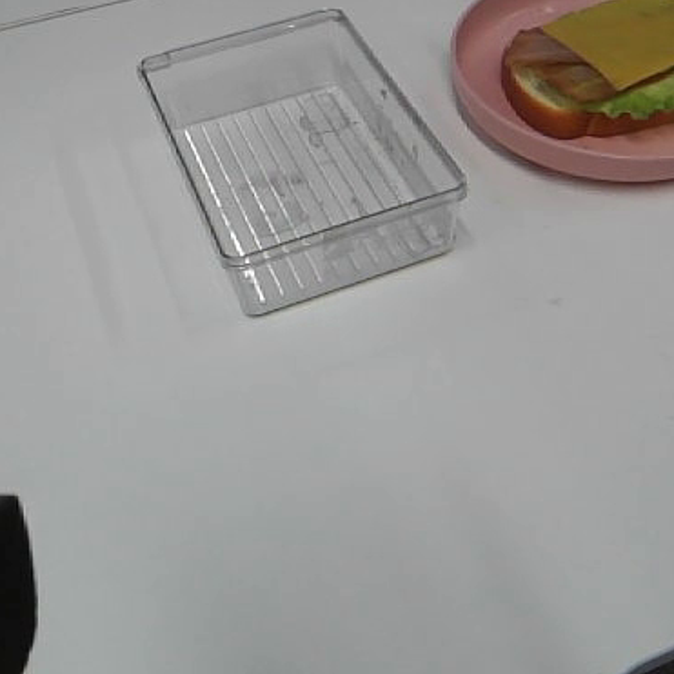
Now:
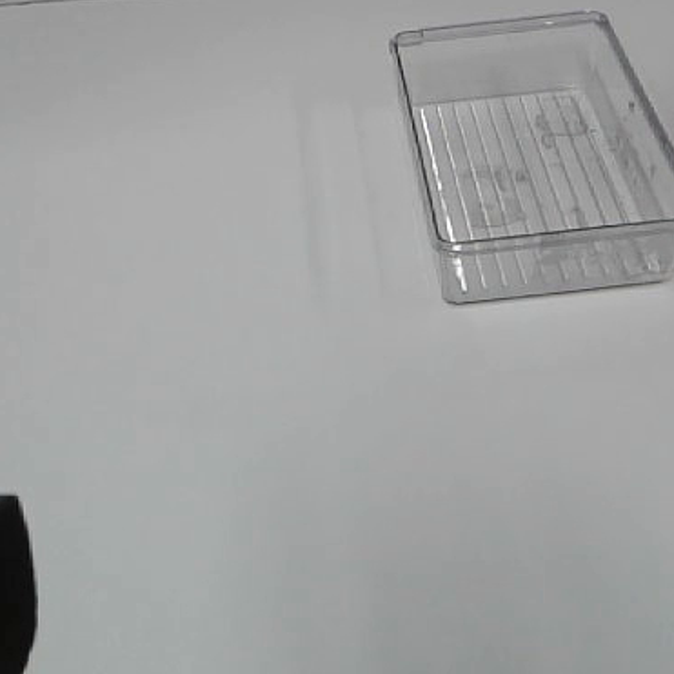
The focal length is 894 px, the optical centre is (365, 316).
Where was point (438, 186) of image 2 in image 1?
[217, 203]
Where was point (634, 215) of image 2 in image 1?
[408, 195]
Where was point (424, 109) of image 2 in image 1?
[188, 131]
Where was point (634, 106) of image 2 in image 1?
[386, 93]
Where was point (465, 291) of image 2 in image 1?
[264, 302]
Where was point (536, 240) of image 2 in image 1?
[321, 237]
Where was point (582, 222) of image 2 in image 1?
[362, 211]
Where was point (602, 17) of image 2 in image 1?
[339, 13]
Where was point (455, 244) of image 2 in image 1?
[244, 257]
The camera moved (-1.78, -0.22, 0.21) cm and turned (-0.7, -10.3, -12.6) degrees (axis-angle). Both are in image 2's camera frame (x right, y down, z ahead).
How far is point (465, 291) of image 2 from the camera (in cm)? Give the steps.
Match in image 1: (264, 302)
Lens distortion: small
With the camera's turn undone = (264, 302) rotated by (0.7, 10.3, 12.6) degrees = (431, 287)
Shift in x = 431 − 465 = -34 px
Pixels from centre = 431 − 365 = 66 px
Depth = (focal length × move right − pixels from centre × move ahead) ÷ shift = (894 × (-1.78) − 66 × 0.21) ÷ (-34) = (-1591.32 − 13.86) ÷ (-34) = -1605.18 ÷ (-34) = 47.2 cm
